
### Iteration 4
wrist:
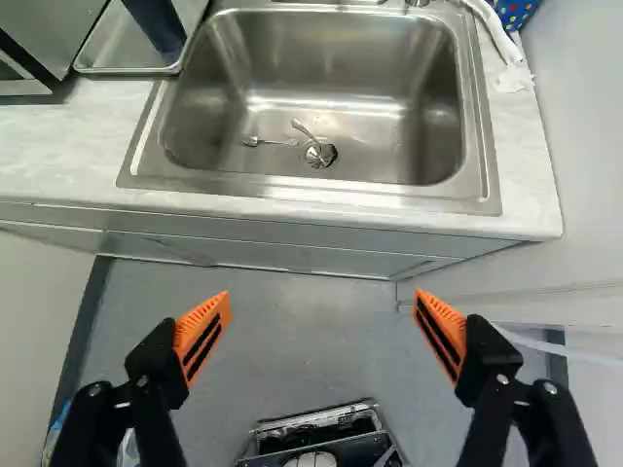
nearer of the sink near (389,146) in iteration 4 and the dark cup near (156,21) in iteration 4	The dark cup

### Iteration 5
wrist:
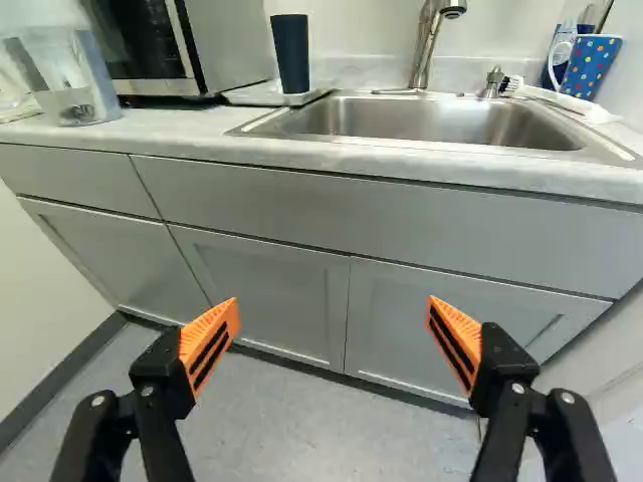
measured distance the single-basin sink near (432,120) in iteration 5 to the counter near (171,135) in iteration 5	63 cm
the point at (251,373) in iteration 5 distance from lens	89 cm
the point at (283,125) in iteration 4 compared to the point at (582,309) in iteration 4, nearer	The point at (582,309) in iteration 4
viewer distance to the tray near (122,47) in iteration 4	45 cm
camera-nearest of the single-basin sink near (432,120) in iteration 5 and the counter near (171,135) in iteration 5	The counter
